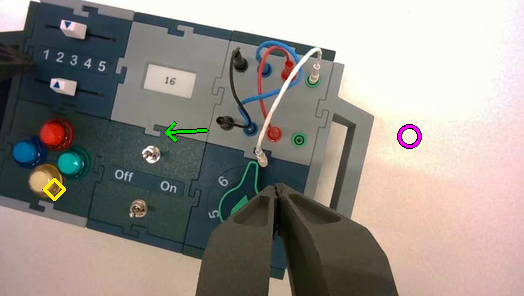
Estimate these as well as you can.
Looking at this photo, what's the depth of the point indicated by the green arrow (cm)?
25.8 cm.
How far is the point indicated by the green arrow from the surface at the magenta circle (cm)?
28.8 cm.
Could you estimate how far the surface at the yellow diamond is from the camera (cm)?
26.2 cm.
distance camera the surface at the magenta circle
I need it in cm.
32.7 cm.
